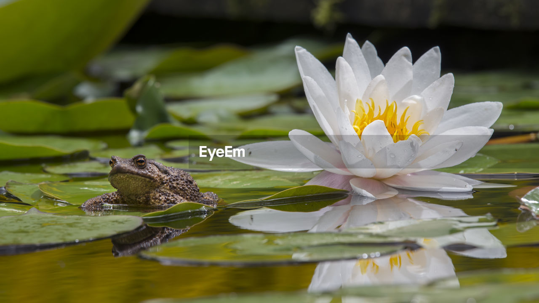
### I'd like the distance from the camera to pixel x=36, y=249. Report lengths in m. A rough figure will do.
0.35 metres

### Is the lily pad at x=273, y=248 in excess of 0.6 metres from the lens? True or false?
false

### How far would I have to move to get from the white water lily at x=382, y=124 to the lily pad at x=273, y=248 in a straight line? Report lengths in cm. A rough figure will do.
9 centimetres

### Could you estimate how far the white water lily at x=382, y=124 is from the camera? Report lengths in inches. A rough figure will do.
15 inches

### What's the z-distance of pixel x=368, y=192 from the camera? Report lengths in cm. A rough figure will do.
41 centimetres

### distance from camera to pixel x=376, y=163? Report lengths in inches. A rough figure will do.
16 inches

